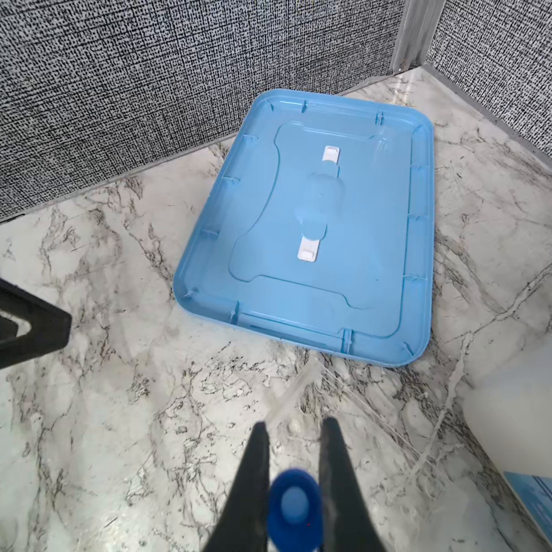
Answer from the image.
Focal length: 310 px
width (the blue lid @ (307, 261)) (cm)	25.1
